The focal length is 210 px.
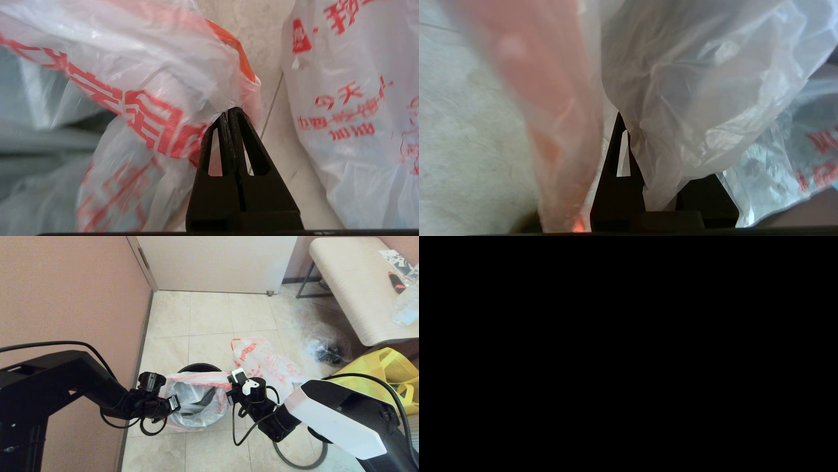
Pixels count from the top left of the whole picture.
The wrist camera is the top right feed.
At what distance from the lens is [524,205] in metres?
0.48

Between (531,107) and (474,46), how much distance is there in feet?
0.34

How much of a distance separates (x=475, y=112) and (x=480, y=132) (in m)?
0.04

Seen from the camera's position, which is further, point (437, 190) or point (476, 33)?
point (437, 190)

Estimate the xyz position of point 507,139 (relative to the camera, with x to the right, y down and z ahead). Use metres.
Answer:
(-0.210, 0.032, 0.368)

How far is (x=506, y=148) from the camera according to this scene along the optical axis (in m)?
0.38

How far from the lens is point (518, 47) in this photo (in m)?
0.26

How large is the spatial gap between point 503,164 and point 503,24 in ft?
0.86

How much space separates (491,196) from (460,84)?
0.26m

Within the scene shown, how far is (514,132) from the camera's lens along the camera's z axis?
364 mm

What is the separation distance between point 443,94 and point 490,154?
127 millimetres

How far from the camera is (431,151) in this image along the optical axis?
0.34 meters

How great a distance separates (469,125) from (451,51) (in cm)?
11.8

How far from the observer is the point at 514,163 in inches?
15.87

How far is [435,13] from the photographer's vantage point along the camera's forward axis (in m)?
0.25

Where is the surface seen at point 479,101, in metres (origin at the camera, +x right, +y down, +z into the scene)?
(-0.222, -0.029, 0.315)

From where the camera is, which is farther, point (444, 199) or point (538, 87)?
point (444, 199)

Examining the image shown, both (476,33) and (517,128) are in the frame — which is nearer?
(476,33)

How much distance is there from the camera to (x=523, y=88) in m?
0.29

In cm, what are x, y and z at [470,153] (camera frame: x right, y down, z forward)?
(-27.1, 5.5, 36.3)

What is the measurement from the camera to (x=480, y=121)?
33.5cm
